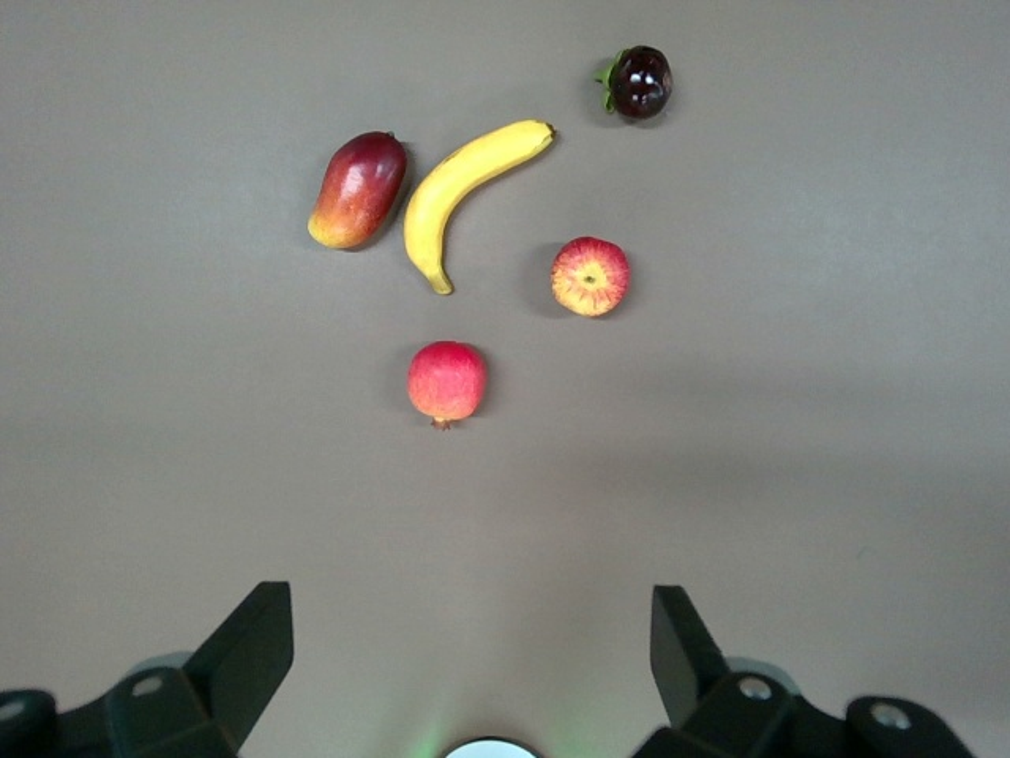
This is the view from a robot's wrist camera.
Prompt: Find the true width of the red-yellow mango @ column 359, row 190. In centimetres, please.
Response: I'd say 6.9 centimetres.

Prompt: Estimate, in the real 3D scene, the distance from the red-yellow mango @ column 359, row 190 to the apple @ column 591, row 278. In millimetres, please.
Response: Roughly 229 millimetres.

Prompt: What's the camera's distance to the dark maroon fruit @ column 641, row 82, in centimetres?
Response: The depth is 54.2 centimetres.

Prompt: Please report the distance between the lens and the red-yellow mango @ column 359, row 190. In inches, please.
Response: About 22.2 inches.

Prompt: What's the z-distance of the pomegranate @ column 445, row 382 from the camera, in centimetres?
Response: That's 58.0 centimetres.

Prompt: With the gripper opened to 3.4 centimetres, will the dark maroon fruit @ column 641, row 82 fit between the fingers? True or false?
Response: False.

